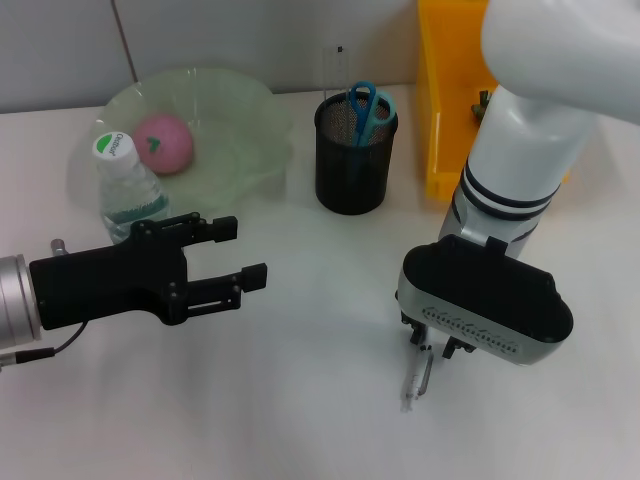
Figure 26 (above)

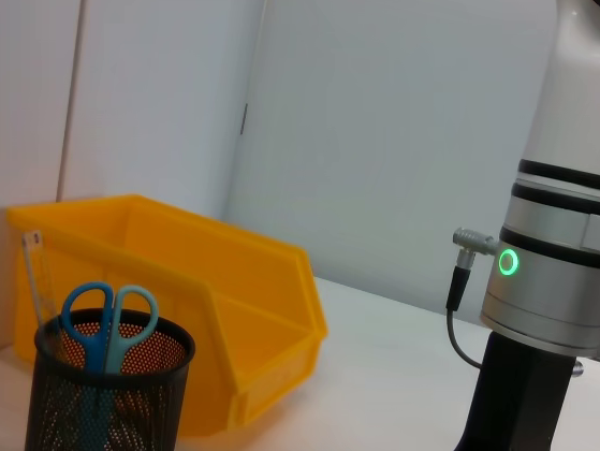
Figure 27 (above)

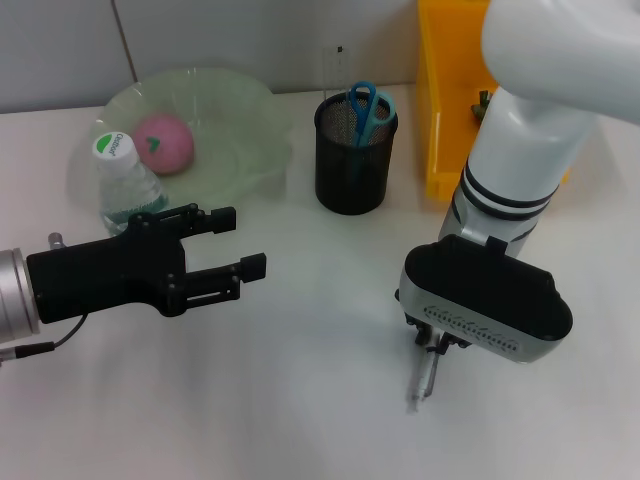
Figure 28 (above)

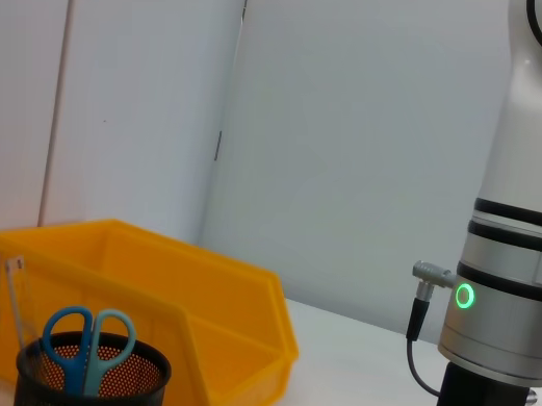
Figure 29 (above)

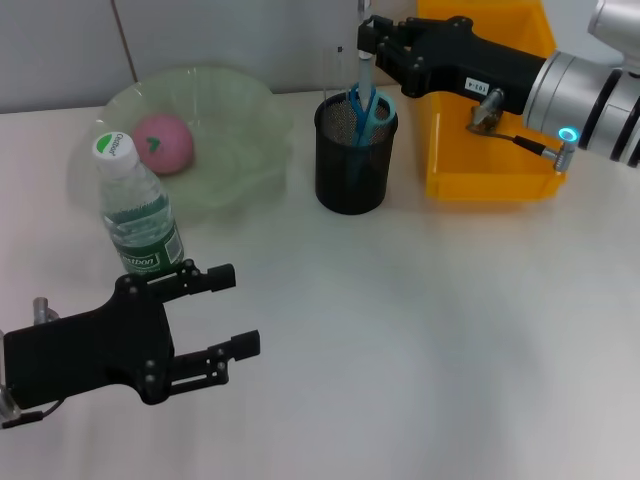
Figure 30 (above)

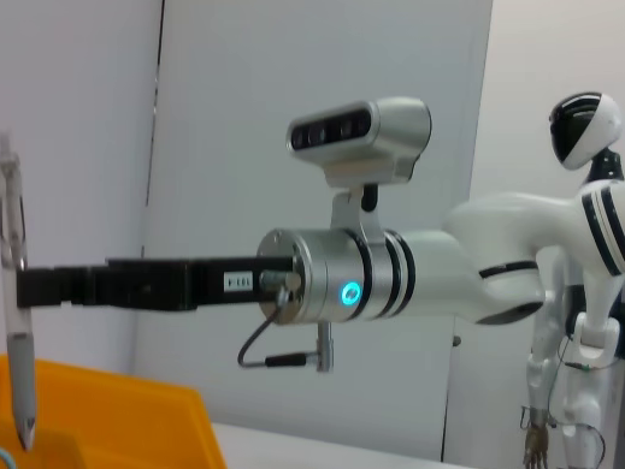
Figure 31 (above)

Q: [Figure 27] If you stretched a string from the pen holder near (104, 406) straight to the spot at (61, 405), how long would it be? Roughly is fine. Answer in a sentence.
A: The 3D distance between the pen holder near (104, 406) and the spot at (61, 405) comes to 22 millimeters.
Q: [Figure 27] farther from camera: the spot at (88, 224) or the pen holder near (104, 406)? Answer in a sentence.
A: Of the spot at (88, 224) and the pen holder near (104, 406), the more distant from the viewpoint is the spot at (88, 224).
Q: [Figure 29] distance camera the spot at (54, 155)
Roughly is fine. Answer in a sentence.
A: The image puts the spot at (54, 155) at a depth of 550 millimeters.
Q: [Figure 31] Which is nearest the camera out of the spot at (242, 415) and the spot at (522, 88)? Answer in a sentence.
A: Of the spot at (242, 415) and the spot at (522, 88), nearest the camera position is the spot at (242, 415).
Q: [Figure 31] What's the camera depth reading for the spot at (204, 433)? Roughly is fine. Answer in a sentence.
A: The distance between the lens and the spot at (204, 433) is 537 millimeters.
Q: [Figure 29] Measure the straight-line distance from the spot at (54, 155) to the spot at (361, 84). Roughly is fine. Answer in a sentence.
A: Between the spot at (54, 155) and the spot at (361, 84), the distance is 445 millimeters.
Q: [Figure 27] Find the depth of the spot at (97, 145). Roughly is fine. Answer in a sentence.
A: The spot at (97, 145) is at a depth of 582 millimeters.
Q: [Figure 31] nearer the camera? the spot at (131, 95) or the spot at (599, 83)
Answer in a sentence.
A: Measured from the camera, the closer of the spot at (131, 95) and the spot at (599, 83) is the spot at (131, 95).
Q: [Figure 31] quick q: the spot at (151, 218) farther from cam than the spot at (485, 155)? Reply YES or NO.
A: NO.
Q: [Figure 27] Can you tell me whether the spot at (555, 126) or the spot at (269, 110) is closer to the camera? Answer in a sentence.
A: Between the spot at (269, 110) and the spot at (555, 126), the nearer to the camera turns out to be the spot at (555, 126).
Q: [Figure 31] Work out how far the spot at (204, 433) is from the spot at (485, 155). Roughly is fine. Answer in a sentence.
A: As the crow flies, the spot at (204, 433) to the spot at (485, 155) is 2339 millimeters.
